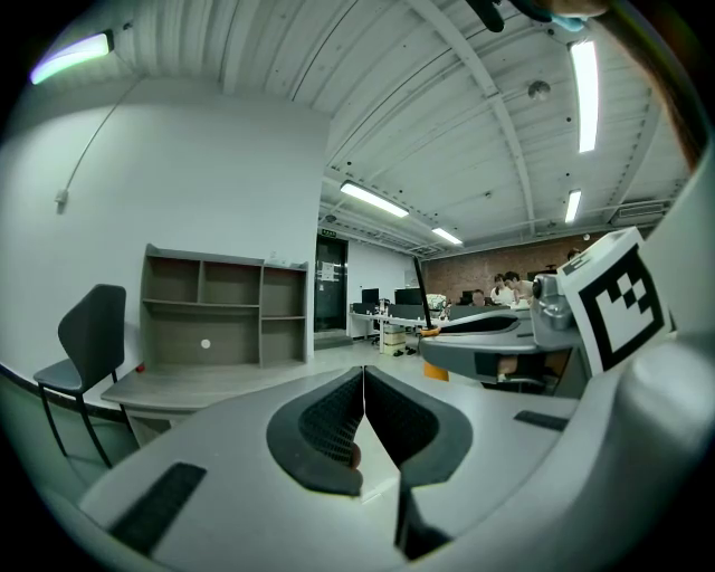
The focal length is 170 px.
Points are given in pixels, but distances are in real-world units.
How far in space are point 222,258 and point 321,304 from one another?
10.825 ft

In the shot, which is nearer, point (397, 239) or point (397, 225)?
point (397, 225)

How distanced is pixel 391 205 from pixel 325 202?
3.964 feet

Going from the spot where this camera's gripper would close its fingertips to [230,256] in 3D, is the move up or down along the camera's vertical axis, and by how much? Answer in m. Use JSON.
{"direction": "up", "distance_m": 0.214}

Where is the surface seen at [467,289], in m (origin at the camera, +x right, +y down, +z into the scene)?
(3.163, 0.150, 4.443)

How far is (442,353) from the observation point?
0.425ft

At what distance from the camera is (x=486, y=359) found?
98 mm

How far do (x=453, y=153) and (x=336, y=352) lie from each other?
381.9cm

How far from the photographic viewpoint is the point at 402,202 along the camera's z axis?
2.908 meters

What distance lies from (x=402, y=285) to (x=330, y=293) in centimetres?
238.7

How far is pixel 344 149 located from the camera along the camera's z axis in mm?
1724

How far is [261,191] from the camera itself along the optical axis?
916 millimetres

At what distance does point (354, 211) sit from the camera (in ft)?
10.115

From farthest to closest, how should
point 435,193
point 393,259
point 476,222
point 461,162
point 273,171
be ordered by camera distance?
point 393,259 → point 476,222 → point 435,193 → point 461,162 → point 273,171

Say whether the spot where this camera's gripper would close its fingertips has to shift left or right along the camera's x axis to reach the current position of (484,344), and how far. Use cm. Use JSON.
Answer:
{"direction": "right", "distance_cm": 8.3}

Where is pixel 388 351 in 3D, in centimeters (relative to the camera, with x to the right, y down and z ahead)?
(57.4, 131.9, 318.2)

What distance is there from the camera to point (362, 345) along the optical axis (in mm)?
3787

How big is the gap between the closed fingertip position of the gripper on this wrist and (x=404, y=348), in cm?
363.9

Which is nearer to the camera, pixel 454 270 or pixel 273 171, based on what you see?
pixel 273 171

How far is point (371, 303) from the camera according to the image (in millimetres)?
3617

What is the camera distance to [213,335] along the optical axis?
0.739 metres

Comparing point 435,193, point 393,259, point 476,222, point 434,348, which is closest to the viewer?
point 434,348

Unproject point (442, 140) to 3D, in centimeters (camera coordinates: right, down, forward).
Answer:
(95.7, -165.6, 146.1)

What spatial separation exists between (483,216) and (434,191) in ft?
5.078

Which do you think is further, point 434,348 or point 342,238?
point 342,238

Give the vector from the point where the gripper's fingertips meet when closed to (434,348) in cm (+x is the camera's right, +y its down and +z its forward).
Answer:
(5.8, 0.3, 2.7)

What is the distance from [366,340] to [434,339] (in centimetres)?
442.1
